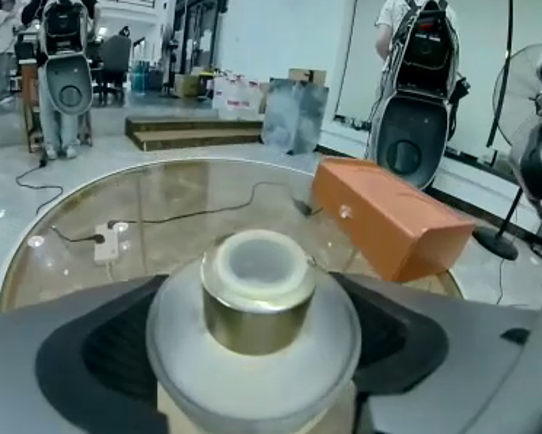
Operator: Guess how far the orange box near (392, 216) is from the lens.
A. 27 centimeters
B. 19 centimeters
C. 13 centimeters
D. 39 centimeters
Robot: A. 27 centimeters
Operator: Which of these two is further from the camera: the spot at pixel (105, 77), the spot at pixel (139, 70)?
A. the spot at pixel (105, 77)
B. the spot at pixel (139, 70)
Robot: B. the spot at pixel (139, 70)
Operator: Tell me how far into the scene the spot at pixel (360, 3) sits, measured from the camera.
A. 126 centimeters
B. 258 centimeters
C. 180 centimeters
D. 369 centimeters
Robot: C. 180 centimeters
